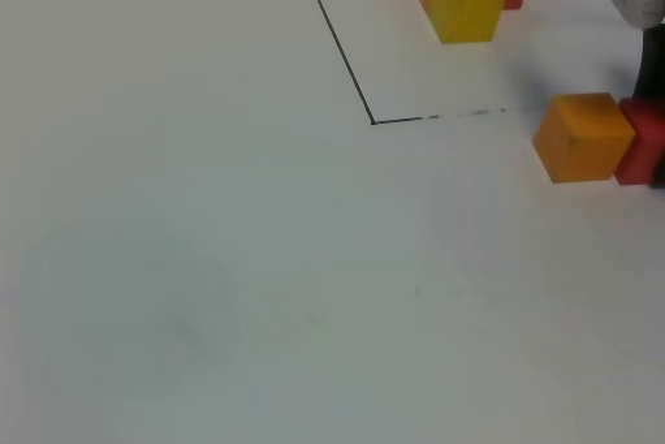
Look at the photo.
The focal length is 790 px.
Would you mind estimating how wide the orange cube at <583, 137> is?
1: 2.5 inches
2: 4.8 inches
1

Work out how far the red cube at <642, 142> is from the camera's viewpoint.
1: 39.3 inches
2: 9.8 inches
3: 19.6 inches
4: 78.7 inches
3

